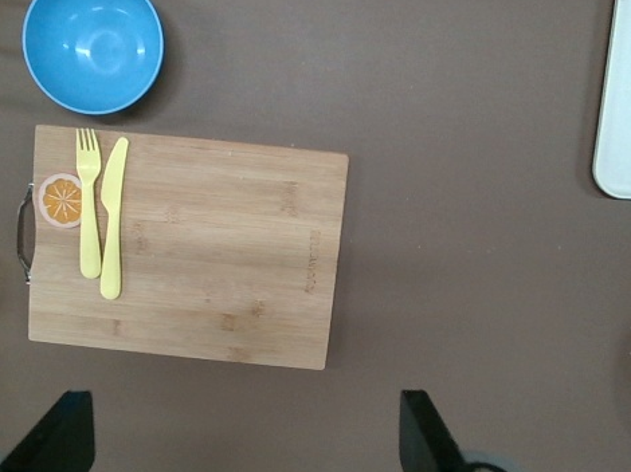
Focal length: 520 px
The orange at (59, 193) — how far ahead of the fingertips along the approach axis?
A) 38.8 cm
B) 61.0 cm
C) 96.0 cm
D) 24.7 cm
A) 38.8 cm
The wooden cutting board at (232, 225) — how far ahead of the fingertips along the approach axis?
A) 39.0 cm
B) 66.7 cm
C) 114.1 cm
A) 39.0 cm
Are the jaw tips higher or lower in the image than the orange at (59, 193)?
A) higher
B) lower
B) lower
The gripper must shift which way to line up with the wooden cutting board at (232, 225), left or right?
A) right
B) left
B) left
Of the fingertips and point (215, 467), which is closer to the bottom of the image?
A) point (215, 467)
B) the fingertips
A) point (215, 467)
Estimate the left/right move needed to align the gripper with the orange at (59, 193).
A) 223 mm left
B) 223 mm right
A) 223 mm left
